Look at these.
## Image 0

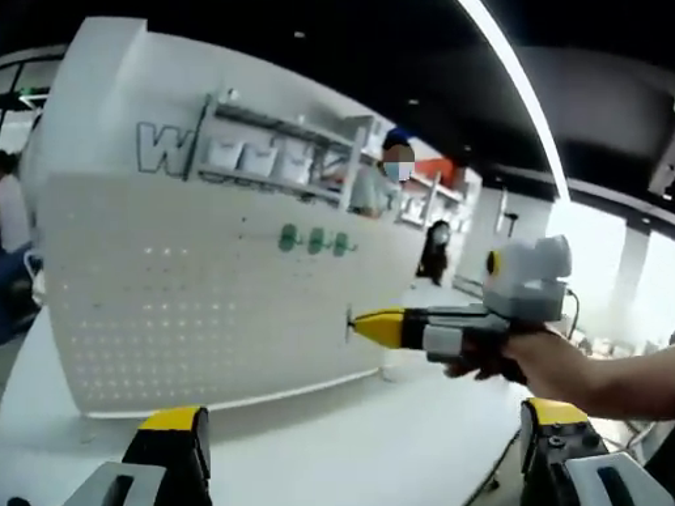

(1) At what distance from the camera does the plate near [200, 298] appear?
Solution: 0.36 m
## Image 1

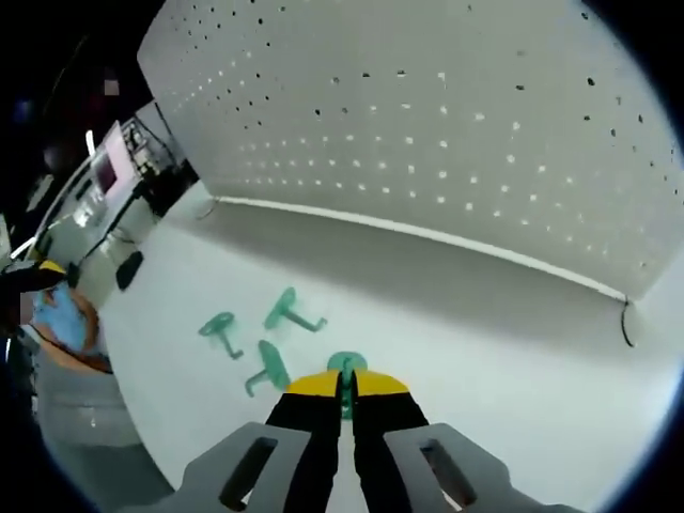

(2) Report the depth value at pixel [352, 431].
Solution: 0.13 m
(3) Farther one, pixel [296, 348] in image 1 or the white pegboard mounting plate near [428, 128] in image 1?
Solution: pixel [296, 348] in image 1
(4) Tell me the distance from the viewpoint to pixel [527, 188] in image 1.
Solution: 0.12 m
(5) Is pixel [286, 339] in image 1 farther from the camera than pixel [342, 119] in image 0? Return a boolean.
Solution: false
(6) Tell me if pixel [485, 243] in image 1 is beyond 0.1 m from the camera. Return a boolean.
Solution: true
